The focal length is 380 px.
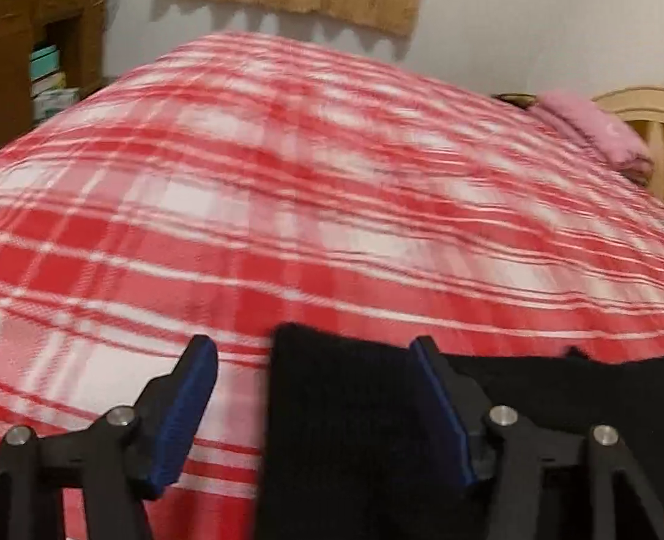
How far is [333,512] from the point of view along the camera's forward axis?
124 mm

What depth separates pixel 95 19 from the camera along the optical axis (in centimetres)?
138.9

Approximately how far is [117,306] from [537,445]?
0.598ft

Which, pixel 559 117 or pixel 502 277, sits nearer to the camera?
pixel 502 277

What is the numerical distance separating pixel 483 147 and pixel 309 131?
0.385 meters

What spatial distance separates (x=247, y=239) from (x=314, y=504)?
0.175 meters

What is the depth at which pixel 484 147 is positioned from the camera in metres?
0.653

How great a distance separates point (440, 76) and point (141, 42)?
1835 millimetres

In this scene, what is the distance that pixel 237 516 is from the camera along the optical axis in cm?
11.8

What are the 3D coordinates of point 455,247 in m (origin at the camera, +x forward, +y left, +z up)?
(0.339, -0.116, 0.020)

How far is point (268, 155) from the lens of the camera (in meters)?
0.358

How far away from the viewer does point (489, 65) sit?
1.956 m

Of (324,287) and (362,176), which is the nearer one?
(324,287)

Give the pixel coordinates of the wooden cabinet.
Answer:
(10, 37)

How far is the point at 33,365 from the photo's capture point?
0.404 ft

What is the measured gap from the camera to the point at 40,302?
0.146 meters

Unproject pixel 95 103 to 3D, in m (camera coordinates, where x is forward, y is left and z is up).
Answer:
(0.361, 0.289, 0.202)
